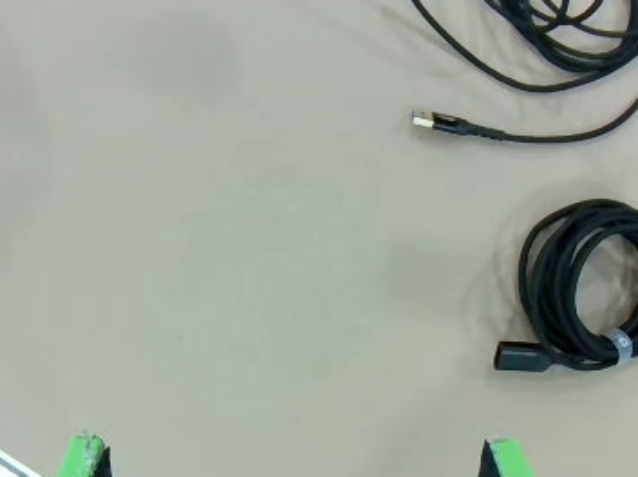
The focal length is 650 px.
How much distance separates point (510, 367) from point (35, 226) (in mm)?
300

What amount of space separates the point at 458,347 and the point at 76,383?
23.2cm

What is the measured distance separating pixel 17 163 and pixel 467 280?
289 mm

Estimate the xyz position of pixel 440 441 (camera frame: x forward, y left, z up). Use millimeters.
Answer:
(378, -74, -122)

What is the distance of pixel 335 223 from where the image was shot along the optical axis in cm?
38.6

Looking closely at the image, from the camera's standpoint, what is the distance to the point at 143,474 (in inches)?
14.55

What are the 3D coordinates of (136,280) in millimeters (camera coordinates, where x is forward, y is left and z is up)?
(379, 108, -25)

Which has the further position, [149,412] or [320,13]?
[320,13]

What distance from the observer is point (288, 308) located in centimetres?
38.1

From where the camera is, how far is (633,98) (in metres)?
0.401

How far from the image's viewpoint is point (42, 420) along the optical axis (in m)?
0.370

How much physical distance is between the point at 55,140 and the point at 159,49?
3.41 inches

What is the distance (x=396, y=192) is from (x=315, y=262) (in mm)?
64

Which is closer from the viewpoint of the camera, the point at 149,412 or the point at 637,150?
the point at 149,412

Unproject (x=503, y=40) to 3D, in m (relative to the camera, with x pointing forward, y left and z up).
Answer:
(0.401, -0.120, 0.129)

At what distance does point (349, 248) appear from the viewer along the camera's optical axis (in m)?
0.385

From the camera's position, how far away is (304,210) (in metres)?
0.386

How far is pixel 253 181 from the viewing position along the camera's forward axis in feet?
1.268

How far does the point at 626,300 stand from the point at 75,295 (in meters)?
0.347

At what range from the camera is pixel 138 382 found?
0.374 meters
